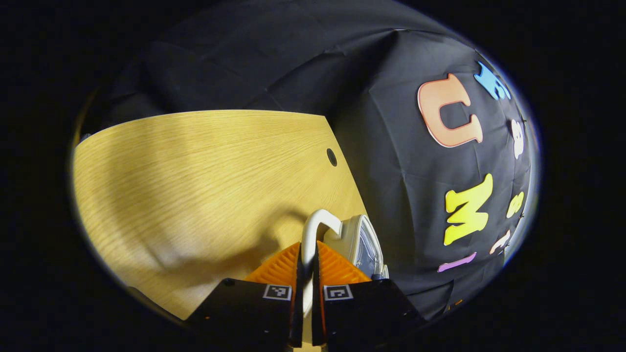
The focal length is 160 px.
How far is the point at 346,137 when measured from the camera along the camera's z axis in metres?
0.470

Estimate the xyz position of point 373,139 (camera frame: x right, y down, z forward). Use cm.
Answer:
(19.2, -13.4, 44.1)

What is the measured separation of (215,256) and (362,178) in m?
0.492

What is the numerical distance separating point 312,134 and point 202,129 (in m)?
0.233

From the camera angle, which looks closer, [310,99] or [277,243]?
[277,243]

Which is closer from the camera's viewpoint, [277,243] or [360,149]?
[277,243]

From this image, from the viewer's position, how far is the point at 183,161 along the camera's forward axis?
0.082m

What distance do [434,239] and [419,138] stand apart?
1.694 feet

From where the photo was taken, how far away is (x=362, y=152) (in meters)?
0.471

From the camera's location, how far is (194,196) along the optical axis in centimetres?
8.5

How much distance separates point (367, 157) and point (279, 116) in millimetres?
343

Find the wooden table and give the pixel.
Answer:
(195, 171)

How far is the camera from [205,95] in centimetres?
32.2

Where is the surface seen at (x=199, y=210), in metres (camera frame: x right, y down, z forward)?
(-0.079, 0.026, 0.086)

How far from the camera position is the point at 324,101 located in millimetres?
437

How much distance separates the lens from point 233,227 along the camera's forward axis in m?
0.105

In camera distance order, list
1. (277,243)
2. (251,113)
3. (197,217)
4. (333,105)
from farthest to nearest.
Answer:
(333,105) > (251,113) > (277,243) > (197,217)

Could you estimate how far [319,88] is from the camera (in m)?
0.411
